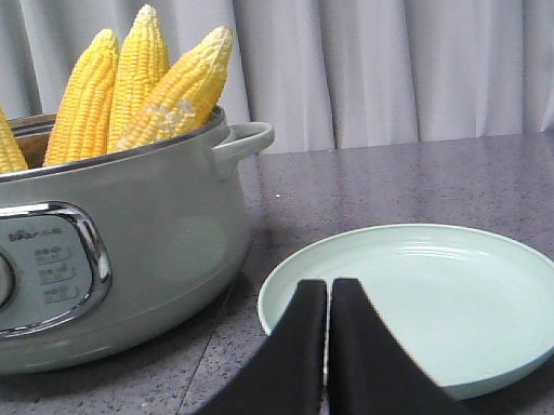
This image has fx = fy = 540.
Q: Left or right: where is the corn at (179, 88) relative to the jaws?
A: Relative to my fingers, the corn at (179, 88) is on my left.
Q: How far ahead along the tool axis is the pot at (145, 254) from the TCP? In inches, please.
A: In the gripper's forward direction, the gap from the tips to the pot at (145, 254) measures 7 in.
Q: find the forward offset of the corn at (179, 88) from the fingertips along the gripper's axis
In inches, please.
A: For the fingertips to be even with the corn at (179, 88), the arm must advance 12 in.
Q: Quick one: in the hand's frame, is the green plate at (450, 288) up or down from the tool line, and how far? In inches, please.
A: The gripper's vertical error to the green plate at (450, 288), expressed in its own frame, is 5 in down.
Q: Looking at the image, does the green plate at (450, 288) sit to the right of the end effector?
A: Yes.
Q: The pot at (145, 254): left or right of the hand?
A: With the gripper as reference, the pot at (145, 254) sits to the left.
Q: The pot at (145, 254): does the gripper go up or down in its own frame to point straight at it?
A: In gripper coordinates, pointing straight at the pot at (145, 254) requires the gripper to move down.
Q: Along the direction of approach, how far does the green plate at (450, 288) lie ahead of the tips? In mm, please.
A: The gripper's remaining advance to be level with the green plate at (450, 288) is 226 mm.
